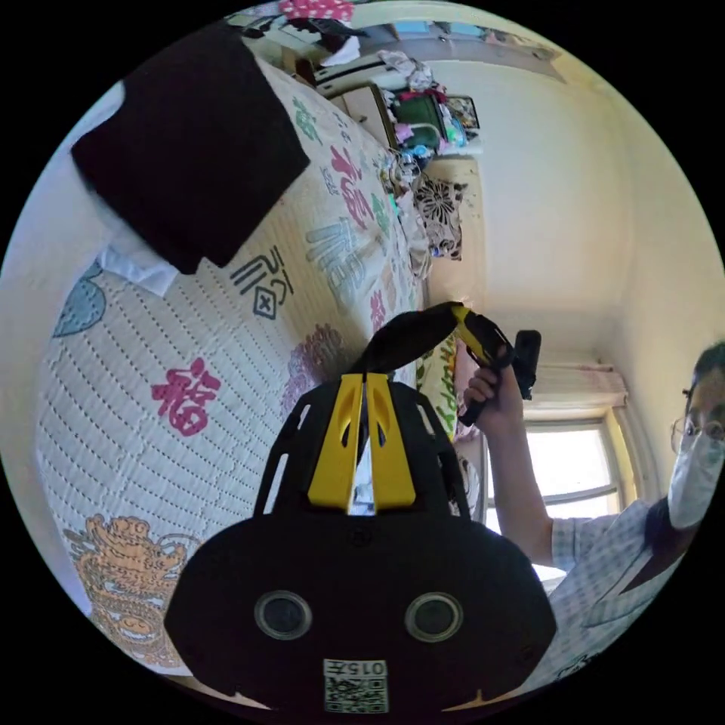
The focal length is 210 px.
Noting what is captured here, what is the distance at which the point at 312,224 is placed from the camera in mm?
247

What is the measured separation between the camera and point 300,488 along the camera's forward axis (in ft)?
0.20

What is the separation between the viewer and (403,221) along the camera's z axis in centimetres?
99.1

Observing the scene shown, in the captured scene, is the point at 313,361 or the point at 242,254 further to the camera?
the point at 313,361

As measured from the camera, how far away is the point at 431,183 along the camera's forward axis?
1.13 metres

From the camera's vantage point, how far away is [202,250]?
0.09m

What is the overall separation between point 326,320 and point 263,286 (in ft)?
0.40

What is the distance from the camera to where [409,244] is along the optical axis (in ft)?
3.82

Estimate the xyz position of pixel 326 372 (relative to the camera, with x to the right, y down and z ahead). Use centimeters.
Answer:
(-5.5, 0.4, 30.2)

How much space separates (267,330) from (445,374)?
4.708 ft

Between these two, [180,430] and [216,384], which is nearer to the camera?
[180,430]

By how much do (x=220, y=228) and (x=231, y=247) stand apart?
13 mm

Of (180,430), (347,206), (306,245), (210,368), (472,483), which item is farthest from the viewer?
(472,483)

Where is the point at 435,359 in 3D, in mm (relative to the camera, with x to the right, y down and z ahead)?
(505, -70, 1472)

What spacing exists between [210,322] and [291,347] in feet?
0.33

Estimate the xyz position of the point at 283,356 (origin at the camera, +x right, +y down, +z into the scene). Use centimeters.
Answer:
(-8.6, -1.4, 21.5)

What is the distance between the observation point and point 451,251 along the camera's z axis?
151.6cm

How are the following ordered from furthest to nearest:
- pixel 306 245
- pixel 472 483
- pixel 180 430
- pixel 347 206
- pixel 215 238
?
pixel 472 483 → pixel 347 206 → pixel 306 245 → pixel 180 430 → pixel 215 238

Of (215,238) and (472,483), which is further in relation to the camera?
(472,483)

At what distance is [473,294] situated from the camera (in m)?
1.95

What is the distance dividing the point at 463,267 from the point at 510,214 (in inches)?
28.37

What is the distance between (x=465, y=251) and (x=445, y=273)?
0.29 metres

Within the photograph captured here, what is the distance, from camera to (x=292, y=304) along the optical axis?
0.22 meters
